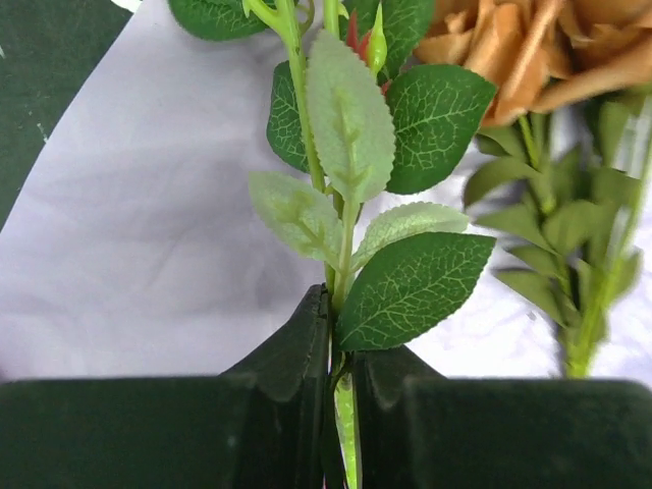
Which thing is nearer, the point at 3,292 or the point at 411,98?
the point at 411,98

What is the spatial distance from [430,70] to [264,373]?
82 millimetres

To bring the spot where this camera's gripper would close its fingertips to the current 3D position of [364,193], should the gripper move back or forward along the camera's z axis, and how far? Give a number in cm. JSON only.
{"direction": "back", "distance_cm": 4.1}

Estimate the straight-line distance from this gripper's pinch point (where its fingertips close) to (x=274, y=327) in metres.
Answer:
0.041

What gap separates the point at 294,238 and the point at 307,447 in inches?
2.61

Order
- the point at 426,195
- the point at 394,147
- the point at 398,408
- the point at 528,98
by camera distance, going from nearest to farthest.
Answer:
the point at 398,408, the point at 394,147, the point at 528,98, the point at 426,195

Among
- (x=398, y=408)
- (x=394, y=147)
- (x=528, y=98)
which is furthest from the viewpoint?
(x=528, y=98)

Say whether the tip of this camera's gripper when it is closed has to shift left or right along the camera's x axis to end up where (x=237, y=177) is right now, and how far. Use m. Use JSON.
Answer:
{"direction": "left", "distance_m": 0.036}

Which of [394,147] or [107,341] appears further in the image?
[107,341]

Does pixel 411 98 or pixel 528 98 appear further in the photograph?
pixel 528 98

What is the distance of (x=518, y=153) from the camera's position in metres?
0.148

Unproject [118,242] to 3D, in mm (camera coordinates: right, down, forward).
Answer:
(-77, -1, 166)

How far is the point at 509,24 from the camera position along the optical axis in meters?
0.131

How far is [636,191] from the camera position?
15.7cm

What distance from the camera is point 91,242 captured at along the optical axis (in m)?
0.166

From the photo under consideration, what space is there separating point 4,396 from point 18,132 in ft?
0.502

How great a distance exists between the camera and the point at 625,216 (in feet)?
0.510

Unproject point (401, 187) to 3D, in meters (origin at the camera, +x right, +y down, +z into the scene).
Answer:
(0.020, -0.015, 0.116)

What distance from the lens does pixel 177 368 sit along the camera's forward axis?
18.3 cm

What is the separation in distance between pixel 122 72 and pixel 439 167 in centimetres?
10.9

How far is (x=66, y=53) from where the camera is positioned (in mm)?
147

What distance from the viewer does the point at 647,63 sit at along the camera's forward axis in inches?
4.85

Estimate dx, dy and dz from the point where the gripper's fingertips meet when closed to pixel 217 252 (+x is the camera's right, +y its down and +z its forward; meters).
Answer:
(-0.045, -0.016, 0.019)

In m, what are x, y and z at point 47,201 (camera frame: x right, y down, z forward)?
(-0.099, -0.015, 0.161)

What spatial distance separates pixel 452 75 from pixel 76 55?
121mm

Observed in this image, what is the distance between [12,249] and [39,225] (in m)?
0.014

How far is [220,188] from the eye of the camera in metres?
0.161
